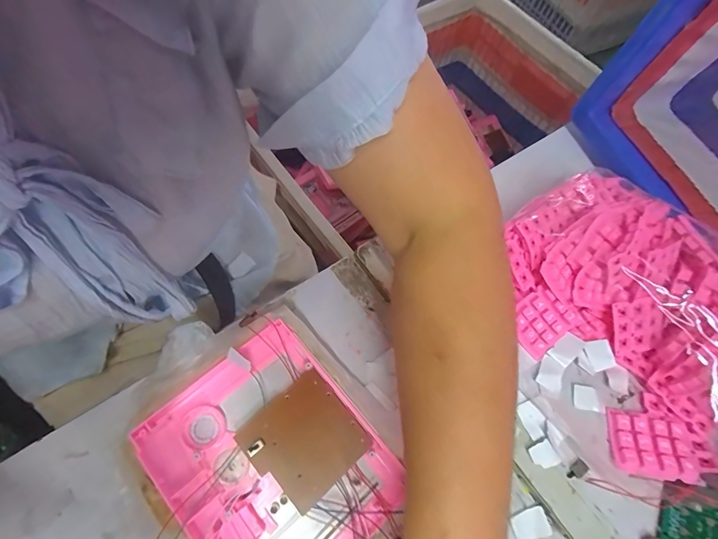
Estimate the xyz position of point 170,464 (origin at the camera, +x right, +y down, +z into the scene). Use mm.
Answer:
(-133, 138, 268)

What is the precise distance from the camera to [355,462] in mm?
282

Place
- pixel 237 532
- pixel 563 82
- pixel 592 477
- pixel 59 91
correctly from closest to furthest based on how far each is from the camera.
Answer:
1. pixel 59 91
2. pixel 237 532
3. pixel 592 477
4. pixel 563 82

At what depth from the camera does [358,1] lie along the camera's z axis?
0.574 feet

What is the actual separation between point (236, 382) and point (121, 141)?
0.186 metres

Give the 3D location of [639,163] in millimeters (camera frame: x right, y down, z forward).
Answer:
(309, -117, 418)

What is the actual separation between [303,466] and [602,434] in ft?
0.842

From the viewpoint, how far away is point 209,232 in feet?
1.022

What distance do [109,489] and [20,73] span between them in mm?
286

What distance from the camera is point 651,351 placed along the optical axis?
0.347 metres

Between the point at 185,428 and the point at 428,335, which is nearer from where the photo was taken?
the point at 428,335

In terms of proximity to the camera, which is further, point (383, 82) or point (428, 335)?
point (428, 335)

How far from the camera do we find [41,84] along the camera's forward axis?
0.166 m

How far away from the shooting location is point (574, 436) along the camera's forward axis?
1.070 ft

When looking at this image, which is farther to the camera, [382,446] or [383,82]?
[382,446]

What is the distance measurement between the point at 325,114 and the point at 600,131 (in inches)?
15.95

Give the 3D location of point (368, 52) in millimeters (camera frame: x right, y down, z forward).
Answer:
(4, -99, 173)

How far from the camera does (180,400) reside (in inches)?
11.27

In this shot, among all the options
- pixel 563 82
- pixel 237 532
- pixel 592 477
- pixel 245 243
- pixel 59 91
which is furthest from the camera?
pixel 563 82

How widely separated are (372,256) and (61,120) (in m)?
0.257

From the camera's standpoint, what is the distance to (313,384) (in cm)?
29.6

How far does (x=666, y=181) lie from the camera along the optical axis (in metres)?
0.412

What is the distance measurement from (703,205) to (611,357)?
8.32 inches
